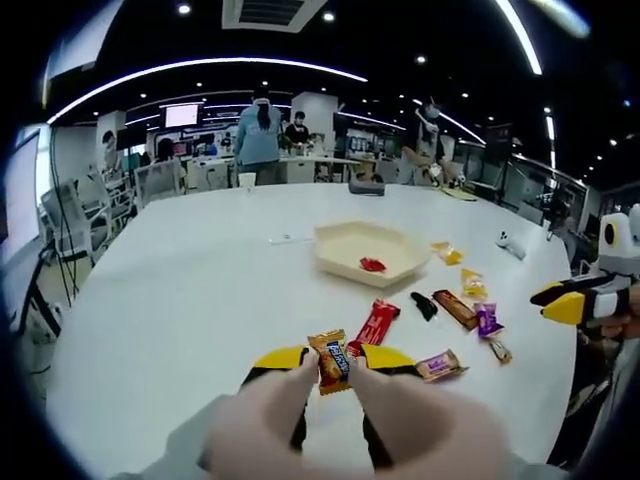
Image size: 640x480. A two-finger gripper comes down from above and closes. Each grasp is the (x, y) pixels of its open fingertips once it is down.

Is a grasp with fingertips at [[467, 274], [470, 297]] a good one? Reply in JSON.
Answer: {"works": true}

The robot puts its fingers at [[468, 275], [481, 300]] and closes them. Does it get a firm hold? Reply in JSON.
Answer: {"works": true}

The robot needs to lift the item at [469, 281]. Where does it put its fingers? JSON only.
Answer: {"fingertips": [[454, 272], [485, 284]]}

